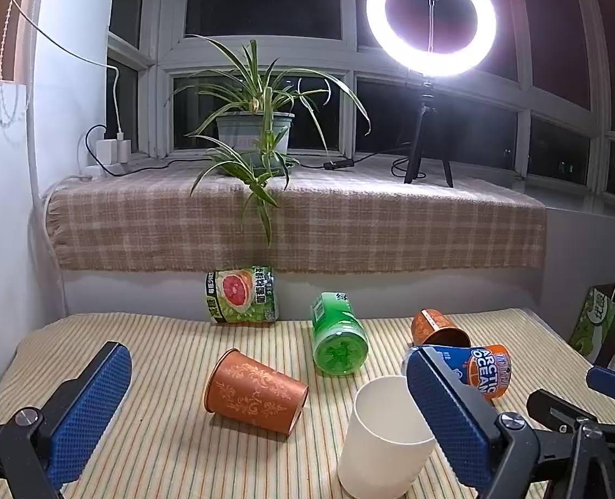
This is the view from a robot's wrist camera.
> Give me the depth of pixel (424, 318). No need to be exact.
42 centimeters.
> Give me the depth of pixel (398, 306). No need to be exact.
57 centimeters.
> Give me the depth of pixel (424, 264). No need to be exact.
55 centimeters.
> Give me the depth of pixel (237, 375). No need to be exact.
29 centimeters.
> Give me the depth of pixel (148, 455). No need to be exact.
24 centimeters.
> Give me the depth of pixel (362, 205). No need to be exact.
50 centimeters.
